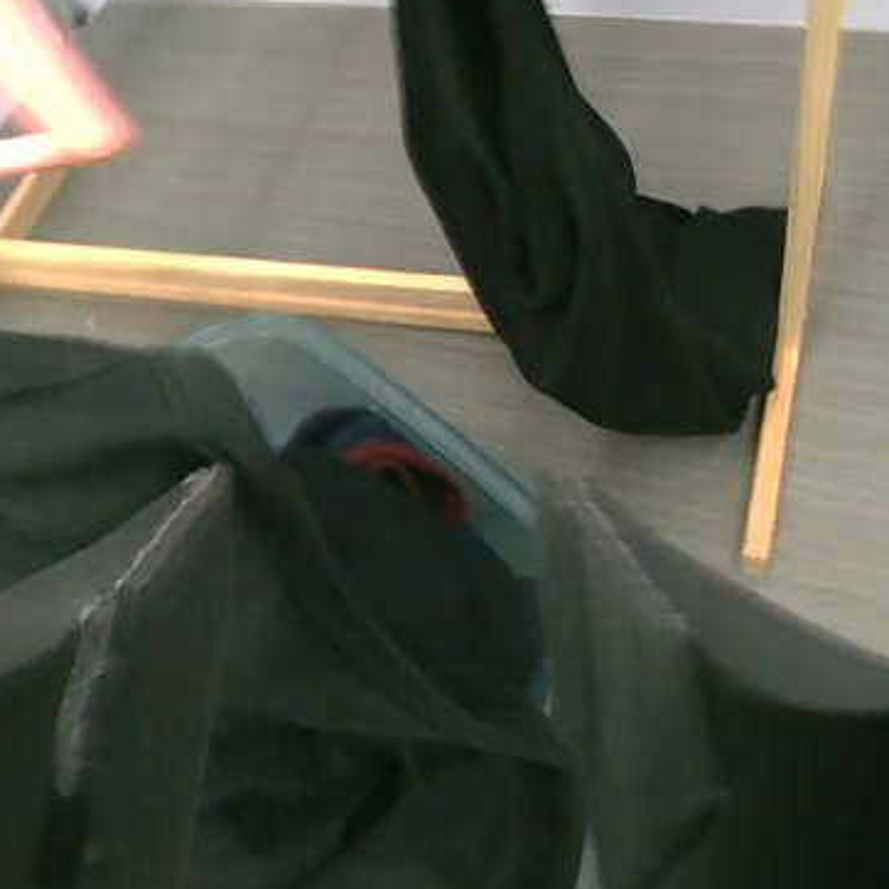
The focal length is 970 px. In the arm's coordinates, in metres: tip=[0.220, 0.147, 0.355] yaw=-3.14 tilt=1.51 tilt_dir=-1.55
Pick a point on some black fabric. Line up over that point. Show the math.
Black fabric: pixel (632, 303)
Where the gripper would land: (617, 879)
Offset right in the picture ≈ 0.044 m
Offset up in the picture ≈ 0.164 m
Picture right, in the arm's axes = (cos(yaw), sin(yaw)) = (cos(-3.14), sin(-3.14)) = (-1.000, -0.002)
Picture up, in the arm's axes = (-sin(yaw), cos(yaw)) = (0.002, -1.000)
Move = offset right × picture right + offset up × picture up = 0.044 × (-1.000, -0.002) + 0.164 × (0.002, -1.000) = (-0.044, -0.164) m
Target = tip + move = (0.220, 0.147) + (-0.044, -0.164) = (0.176, -0.017) m
Length of the move = √((-0.044)² + (-0.164)²) = 0.170 m
Lined up already (within 0.02 m)? 0.170 ≥ 0.02, so no
